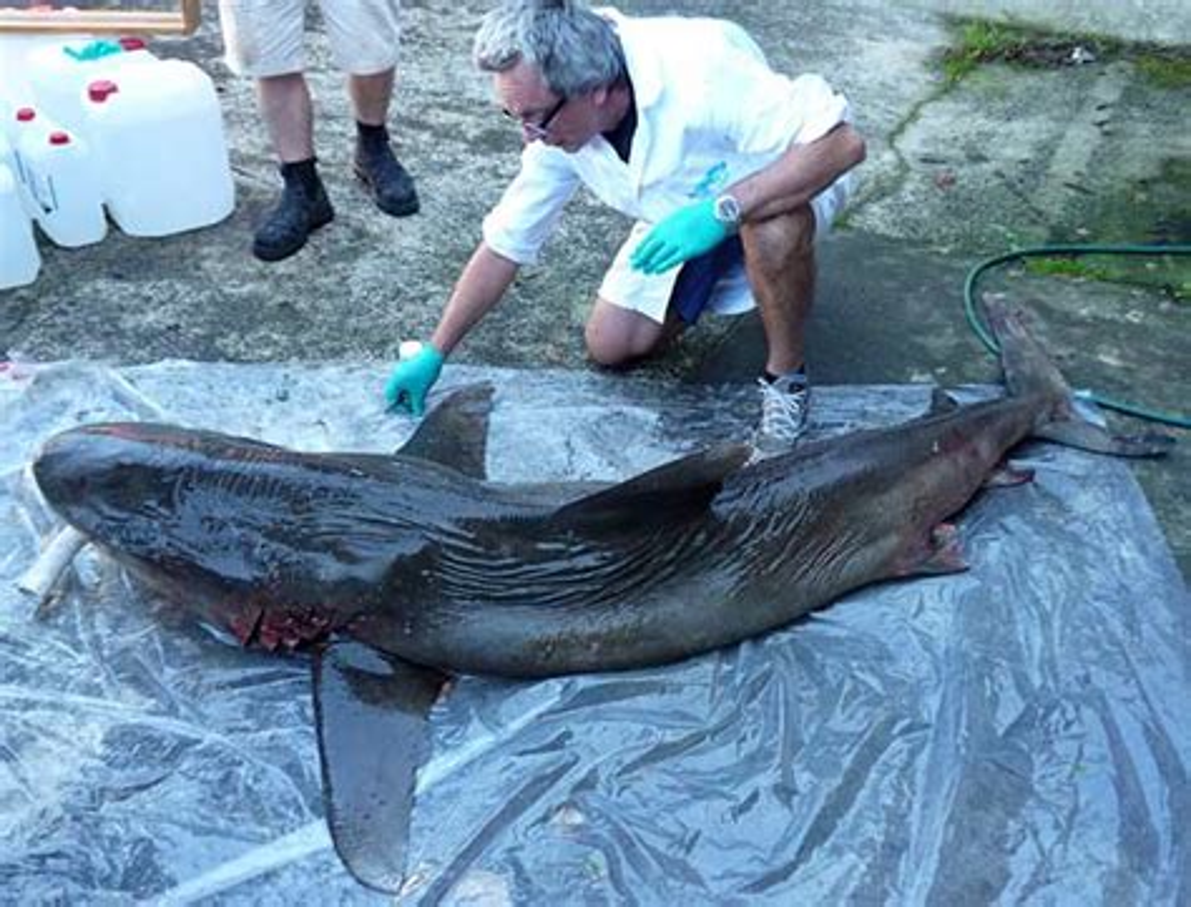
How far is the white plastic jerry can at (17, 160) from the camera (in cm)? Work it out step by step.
Edges: (25, 104), (34, 218)
True size ~ 33.9 cm
Apparent size = sqrt((34 - 25)**2 + (218 - 104)**2) = 114 px
Focal length ~ 1390 px
Depth = focal length * true size / apparent size = 1390 * 33.9 / 114 = 413.3 cm
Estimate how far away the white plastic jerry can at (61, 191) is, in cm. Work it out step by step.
Edges: (37, 120), (72, 247)
True size ~ 38.9 cm
Apparent size = sqrt((72 - 37)**2 + (247 - 120)**2) = 132 px
Depth = focal length * true size / apparent size = 1390 * 38.9 / 132 = 409.6 cm
